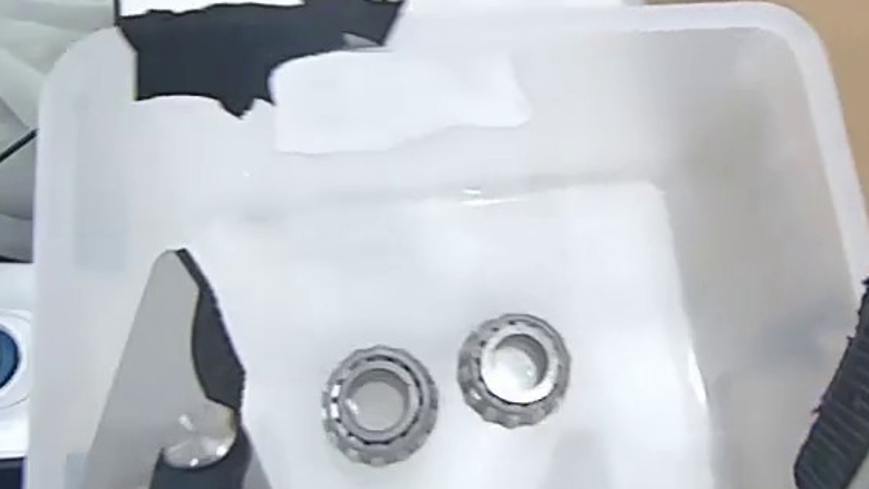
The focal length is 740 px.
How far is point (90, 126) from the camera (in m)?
0.178
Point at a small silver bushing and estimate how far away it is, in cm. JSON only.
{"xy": [517, 356], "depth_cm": 25.3}
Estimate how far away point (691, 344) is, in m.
0.270
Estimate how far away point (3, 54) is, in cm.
50.8
